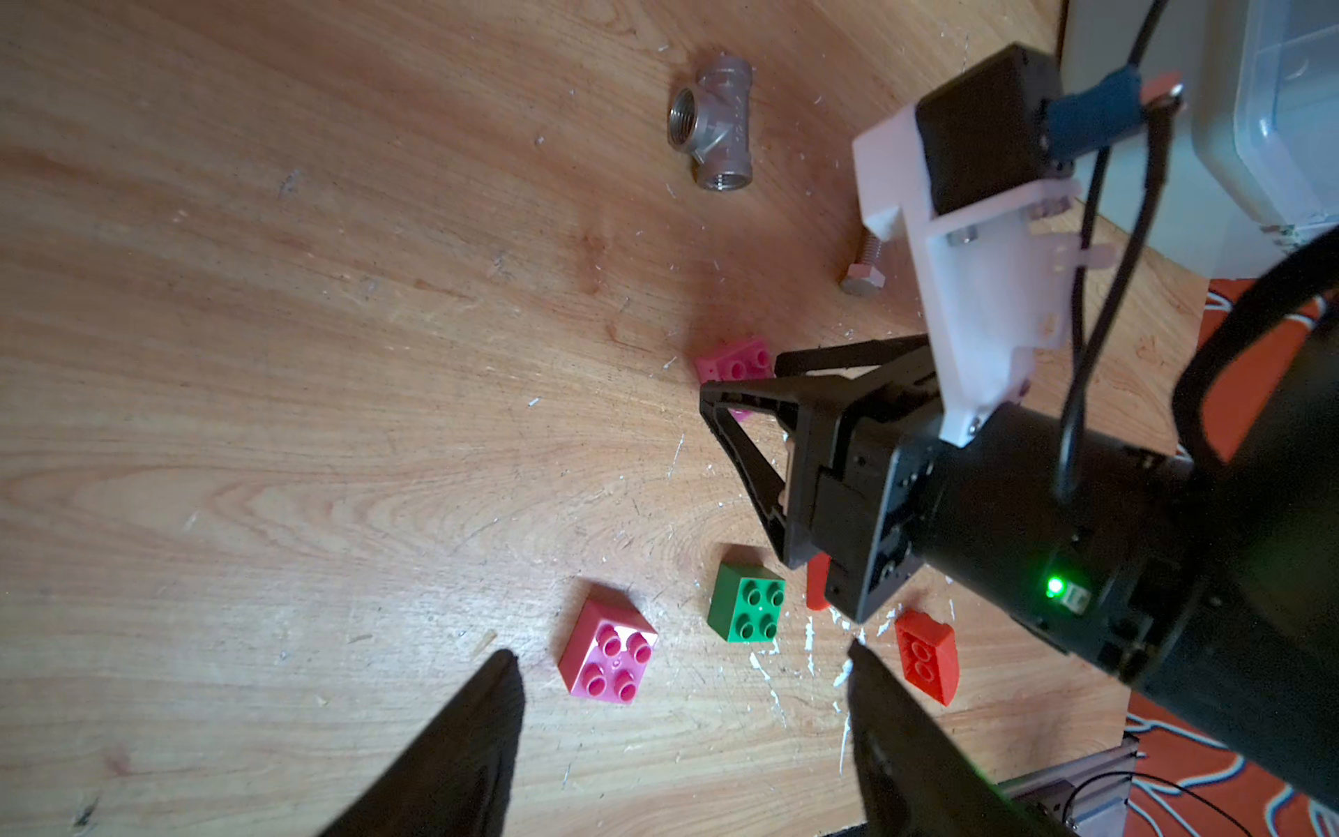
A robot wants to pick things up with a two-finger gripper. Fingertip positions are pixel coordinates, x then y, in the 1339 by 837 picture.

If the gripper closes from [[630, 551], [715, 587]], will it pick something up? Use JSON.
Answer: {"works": false, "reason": "misses"}

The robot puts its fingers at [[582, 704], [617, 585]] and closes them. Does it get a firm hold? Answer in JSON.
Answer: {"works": true}

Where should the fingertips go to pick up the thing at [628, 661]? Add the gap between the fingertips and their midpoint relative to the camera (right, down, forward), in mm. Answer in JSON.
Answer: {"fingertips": [[589, 703], [619, 585]], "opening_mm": 52, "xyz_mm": [-33, 103, 216]}

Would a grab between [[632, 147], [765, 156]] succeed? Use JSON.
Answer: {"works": true}

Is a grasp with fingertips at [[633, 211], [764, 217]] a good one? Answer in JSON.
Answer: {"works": false, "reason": "slips"}

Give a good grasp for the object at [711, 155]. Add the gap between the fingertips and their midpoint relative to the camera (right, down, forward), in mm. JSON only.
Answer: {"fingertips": [[699, 47], [716, 213]], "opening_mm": 68, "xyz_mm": [15, -121, 220]}

